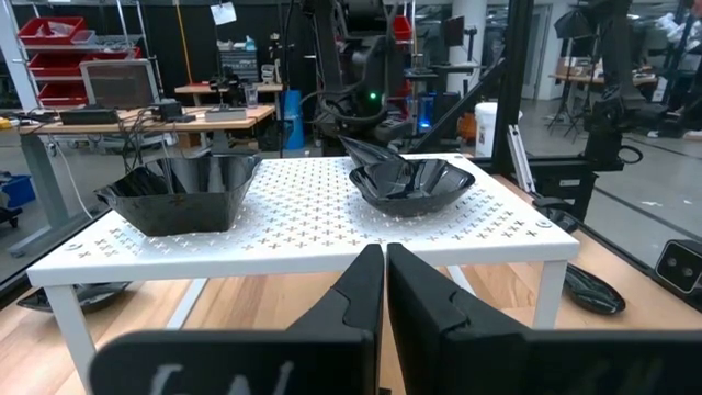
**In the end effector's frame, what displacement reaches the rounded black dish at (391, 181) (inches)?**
In the gripper's frame, the offset from the fingertips to the rounded black dish at (391, 181) is 0.7 in to the right, 1.0 in down and 6.6 in forward.

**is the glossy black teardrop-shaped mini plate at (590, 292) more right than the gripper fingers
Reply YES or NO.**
YES

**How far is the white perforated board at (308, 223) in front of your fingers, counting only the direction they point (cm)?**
Something like 12.8 cm.

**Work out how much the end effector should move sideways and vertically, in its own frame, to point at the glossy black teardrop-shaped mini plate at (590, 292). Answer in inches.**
Move the gripper 9.2 in to the right and 6.2 in down.

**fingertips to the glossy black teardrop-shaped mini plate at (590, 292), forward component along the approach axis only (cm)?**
Approx. 21.3 cm.

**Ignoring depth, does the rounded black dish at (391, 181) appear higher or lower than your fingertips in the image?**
The rounded black dish at (391, 181) is higher in the image.

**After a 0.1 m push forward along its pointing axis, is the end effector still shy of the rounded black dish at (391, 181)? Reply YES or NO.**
YES

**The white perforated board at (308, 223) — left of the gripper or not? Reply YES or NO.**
YES

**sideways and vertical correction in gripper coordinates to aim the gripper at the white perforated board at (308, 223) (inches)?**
The alignment correction needed for the white perforated board at (308, 223) in the end effector's frame is 1.6 in to the left and 1.7 in down.

